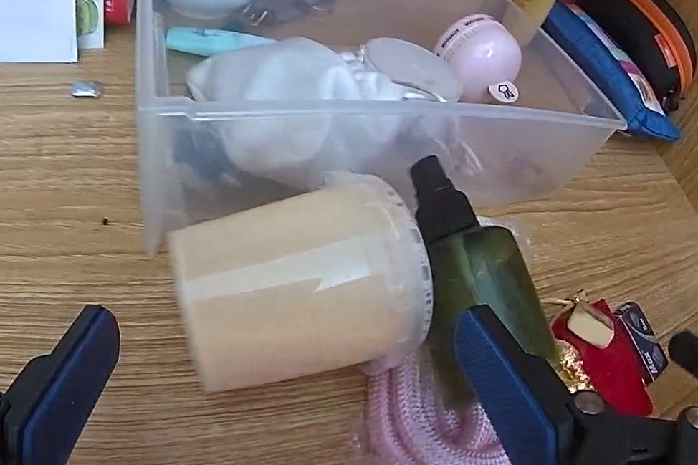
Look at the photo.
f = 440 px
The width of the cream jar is 0.068 metres.
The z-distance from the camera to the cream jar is 0.113 metres.
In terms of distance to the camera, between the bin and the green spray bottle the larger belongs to the bin.
